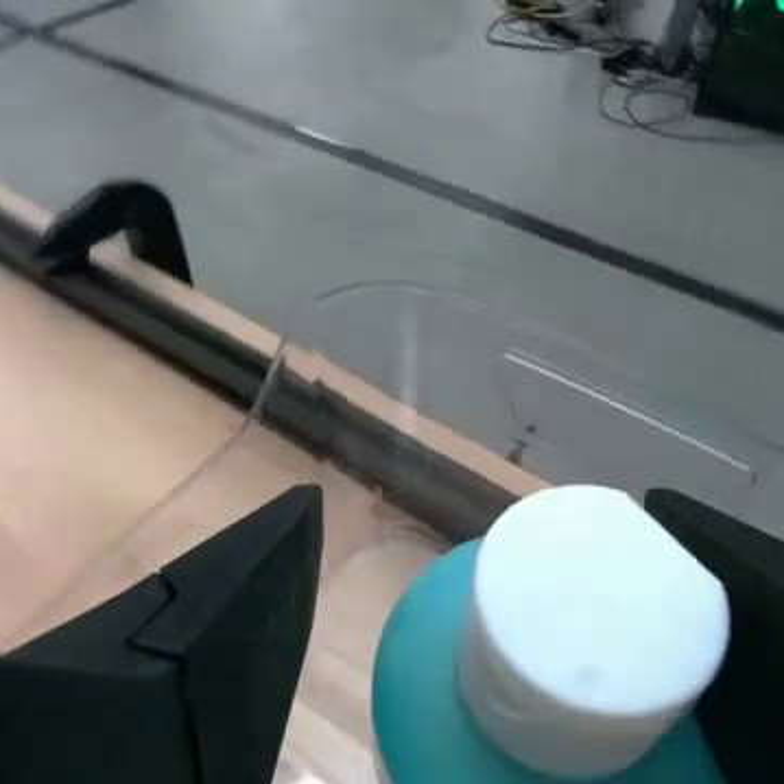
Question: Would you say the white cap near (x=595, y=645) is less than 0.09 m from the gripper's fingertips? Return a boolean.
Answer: True

